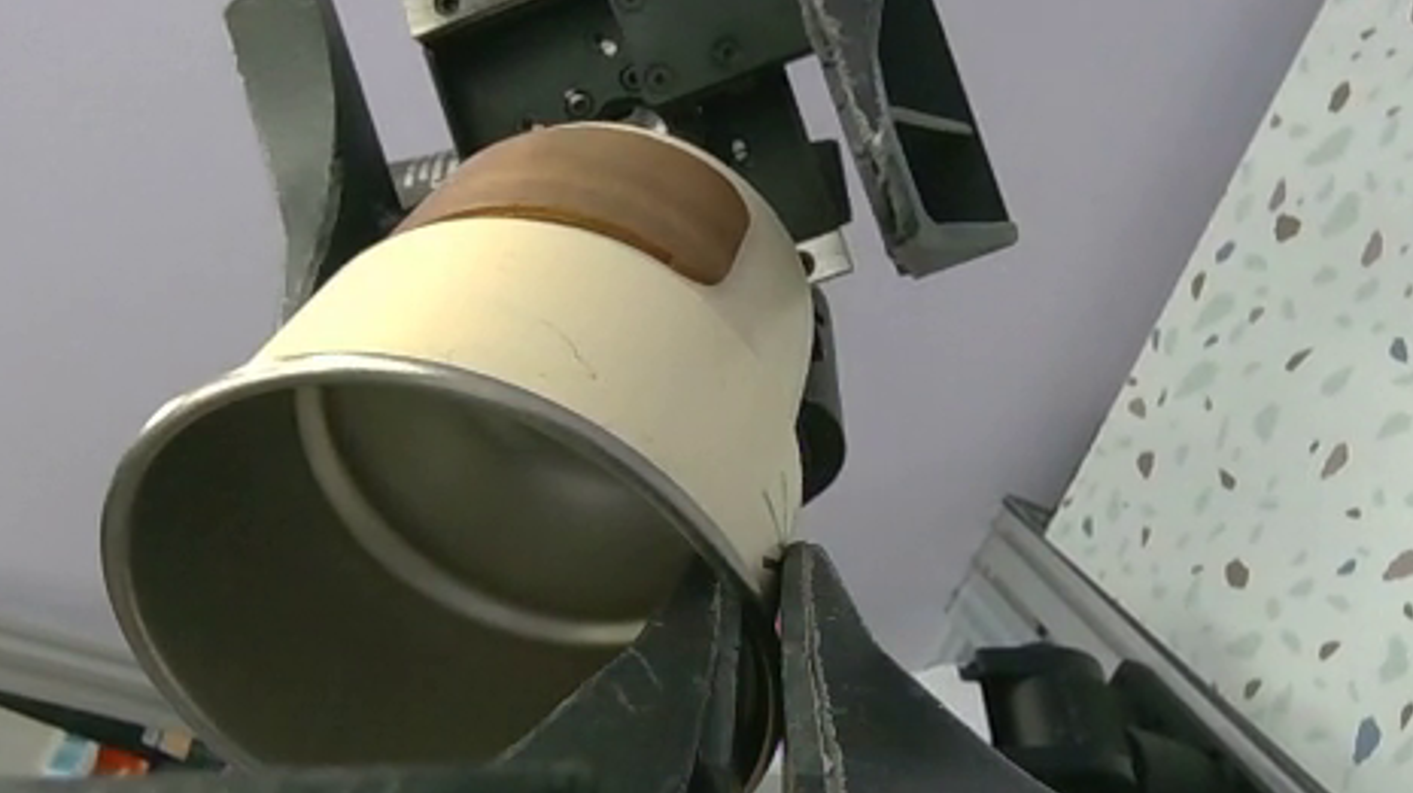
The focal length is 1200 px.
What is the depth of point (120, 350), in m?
0.68
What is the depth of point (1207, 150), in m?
0.79
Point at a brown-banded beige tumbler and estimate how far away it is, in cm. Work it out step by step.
Location: (381, 539)
Opposite edges: (191, 721), (789, 238)
Apparent size = √((789 - 191)² + (721 - 238)²) = 769 px
True size ≈ 10.0 cm
Distance = focal length × true size / apparent size = 1200 × 10.0 / 769 = 15.6 cm
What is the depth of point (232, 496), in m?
0.15
